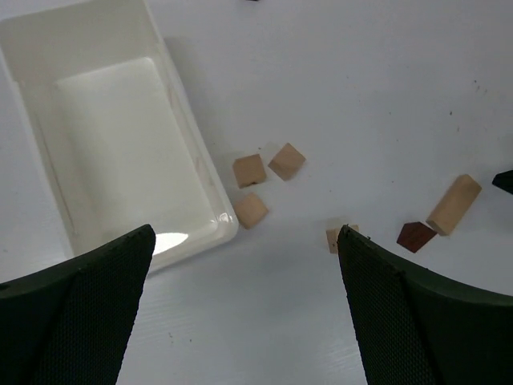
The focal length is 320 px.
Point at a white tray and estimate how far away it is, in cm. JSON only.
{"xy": [116, 140], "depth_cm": 36.7}
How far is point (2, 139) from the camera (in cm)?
34.8
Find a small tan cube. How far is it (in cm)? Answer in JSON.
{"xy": [287, 162], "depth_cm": 36.9}
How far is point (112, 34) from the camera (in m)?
0.34
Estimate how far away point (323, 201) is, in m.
0.40
